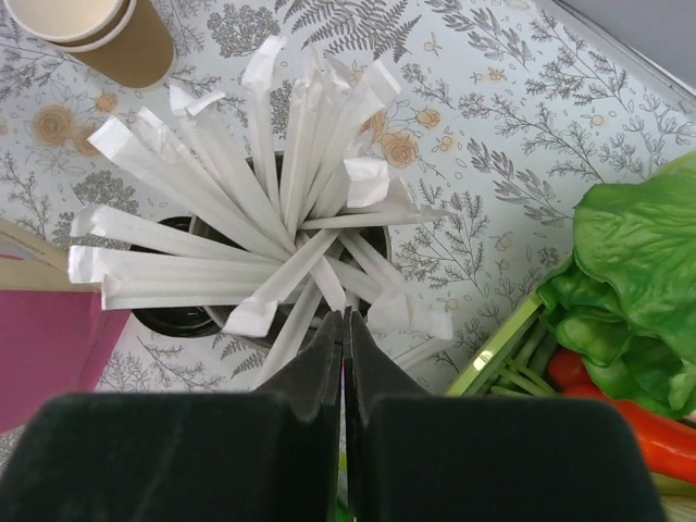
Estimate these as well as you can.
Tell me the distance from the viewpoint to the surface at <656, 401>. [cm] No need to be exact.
23

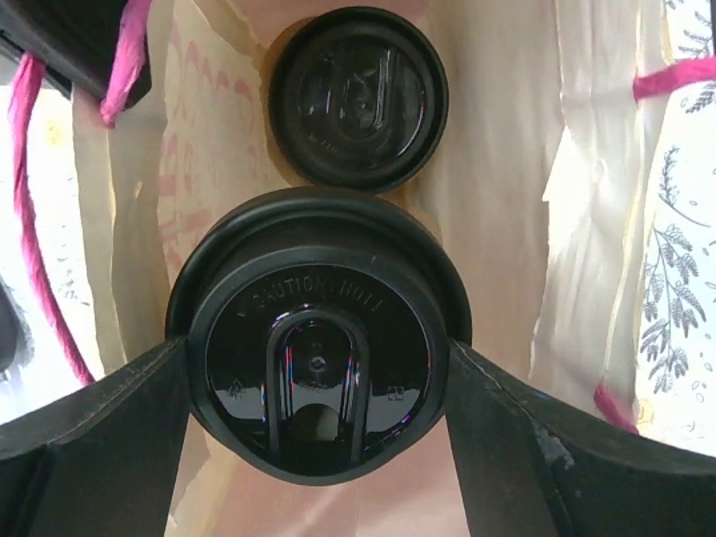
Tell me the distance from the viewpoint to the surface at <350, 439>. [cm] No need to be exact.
14

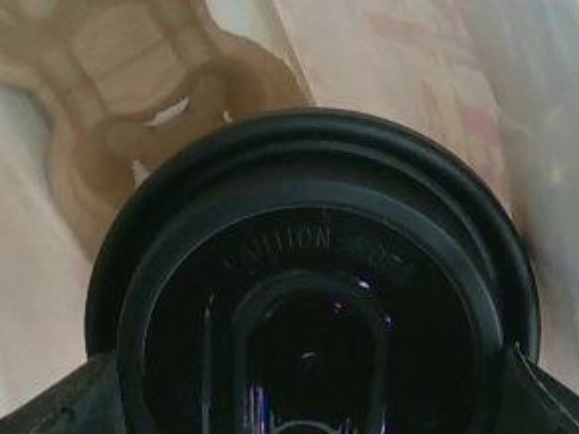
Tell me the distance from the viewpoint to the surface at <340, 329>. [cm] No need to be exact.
14

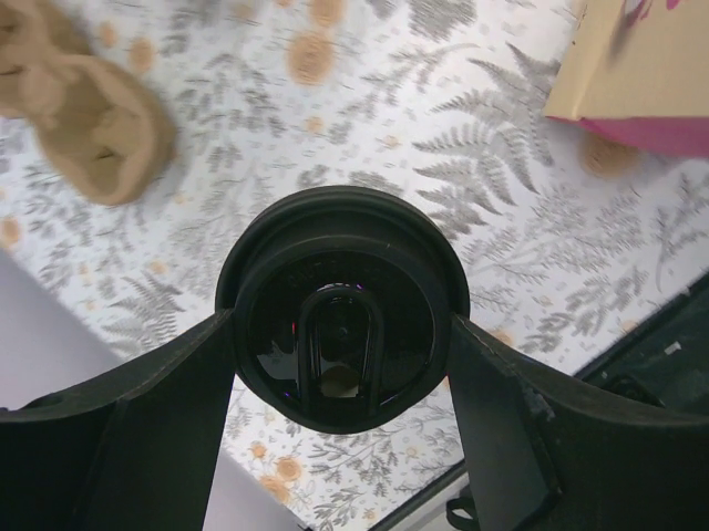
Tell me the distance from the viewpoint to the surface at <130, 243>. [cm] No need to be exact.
44

